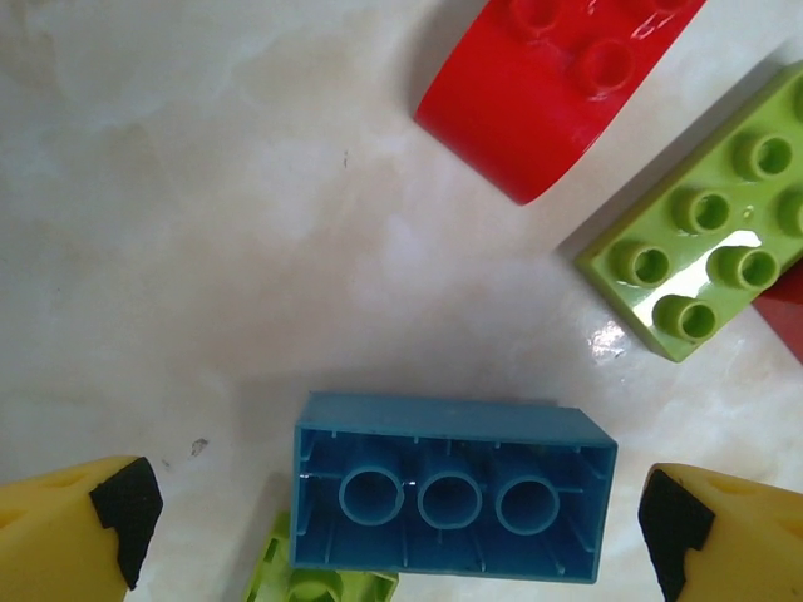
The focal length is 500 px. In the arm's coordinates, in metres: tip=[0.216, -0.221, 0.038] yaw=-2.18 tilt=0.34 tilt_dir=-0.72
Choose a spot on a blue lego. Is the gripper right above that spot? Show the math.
Blue lego: pixel (410, 483)
Spot straight below the gripper: (395, 465)
Offset right in the image ≈ 0.004 m
Offset up in the image ≈ -0.006 m
Image right, in the arm's axes = (cos(yaw), sin(yaw)) = (cos(-2.18), sin(-2.18)) = (-0.572, -0.820)
Image up, in the arm's axes = (-sin(yaw), cos(yaw)) = (0.820, -0.572)
Move = offset right × image right + offset up × image up = 0.004 × (-0.572, -0.820) + (-0.006) × (0.820, -0.572) = (-0.007, 0.000) m
Goal = tip + move = (0.216, -0.221) + (-0.007, 0.000) = (0.209, -0.221) m
Length of the move = √((-0.007)² + 0.000²) = 0.007 m
Lined up (within 0.02 m)? 0.007 < 0.02, so yes
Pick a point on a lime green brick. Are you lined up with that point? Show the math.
Lime green brick: pixel (712, 237)
Spot straight below the gripper: (395, 465)
Offset right in the image ≈ 0.068 m
Offset up in the image ≈ 0.047 m
Image right, in the arm's axes = (cos(yaw), sin(yaw)) = (cos(-2.18), sin(-2.18)) = (-0.572, -0.820)
Image up, in the arm's axes = (-sin(yaw), cos(yaw)) = (0.820, -0.572)
Move = offset right × image right + offset up × image up = 0.068 × (-0.572, -0.820) + 0.047 × (0.820, -0.572) = (0.000, -0.083) m
Goal = tip + move = (0.216, -0.221) + (0.000, -0.083) = (0.216, -0.304) m
Length of the move = √(0.000² + (-0.083)²) = 0.083 m
Lined up (within 0.02 m)? 0.083 ≥ 0.02, so no
